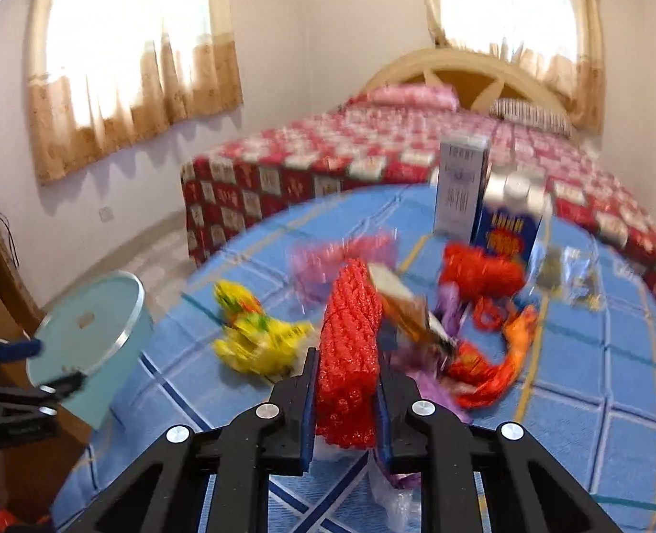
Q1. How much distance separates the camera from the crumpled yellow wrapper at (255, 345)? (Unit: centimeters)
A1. Approximately 19.8 centimeters

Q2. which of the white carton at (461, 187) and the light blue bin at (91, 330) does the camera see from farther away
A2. The light blue bin

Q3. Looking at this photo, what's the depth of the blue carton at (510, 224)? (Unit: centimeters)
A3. Approximately 28.3 centimeters

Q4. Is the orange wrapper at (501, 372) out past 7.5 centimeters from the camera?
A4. Yes

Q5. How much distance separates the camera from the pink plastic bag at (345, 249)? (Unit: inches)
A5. Approximately 10.9 inches

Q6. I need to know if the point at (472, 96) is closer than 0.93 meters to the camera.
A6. No

